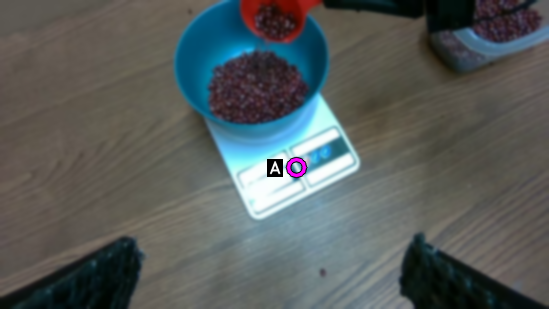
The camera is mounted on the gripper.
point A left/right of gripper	Right
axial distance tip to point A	23.4 cm
